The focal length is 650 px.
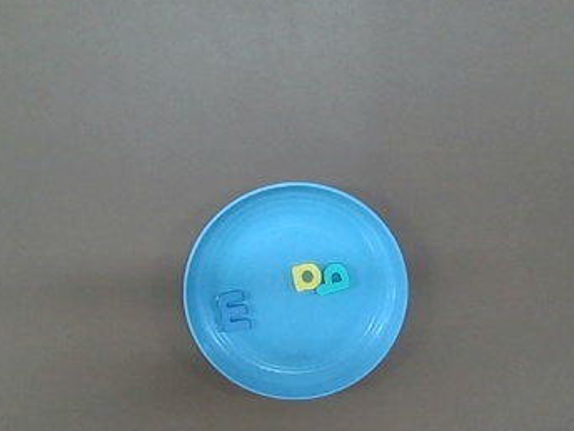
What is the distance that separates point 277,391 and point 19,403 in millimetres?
246

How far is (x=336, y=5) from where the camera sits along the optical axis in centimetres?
56.2

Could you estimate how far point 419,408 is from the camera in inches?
24.25

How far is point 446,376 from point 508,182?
19.0cm

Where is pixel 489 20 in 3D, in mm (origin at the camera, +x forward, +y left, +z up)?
(570, -174, 166)

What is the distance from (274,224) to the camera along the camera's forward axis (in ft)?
1.90

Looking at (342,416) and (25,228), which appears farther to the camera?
(342,416)

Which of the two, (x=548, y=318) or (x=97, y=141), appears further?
(x=548, y=318)

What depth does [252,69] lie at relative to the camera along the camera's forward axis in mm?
565

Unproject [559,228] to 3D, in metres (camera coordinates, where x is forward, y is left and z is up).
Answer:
(0.598, -0.250, -0.012)

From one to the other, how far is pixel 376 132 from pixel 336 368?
0.707 ft

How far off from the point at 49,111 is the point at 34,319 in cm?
18.9

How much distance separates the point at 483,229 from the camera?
1.950 ft

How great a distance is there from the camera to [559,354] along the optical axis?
2.019ft

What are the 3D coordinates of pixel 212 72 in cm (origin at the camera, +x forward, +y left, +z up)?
(56.3, 6.4, 12.2)

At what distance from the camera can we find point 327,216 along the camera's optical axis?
1.896ft

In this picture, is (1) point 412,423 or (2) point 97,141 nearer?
(2) point 97,141

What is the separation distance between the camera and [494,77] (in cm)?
57.7

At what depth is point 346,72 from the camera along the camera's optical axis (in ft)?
1.87

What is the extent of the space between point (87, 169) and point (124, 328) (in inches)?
5.82

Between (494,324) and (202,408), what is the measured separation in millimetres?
288
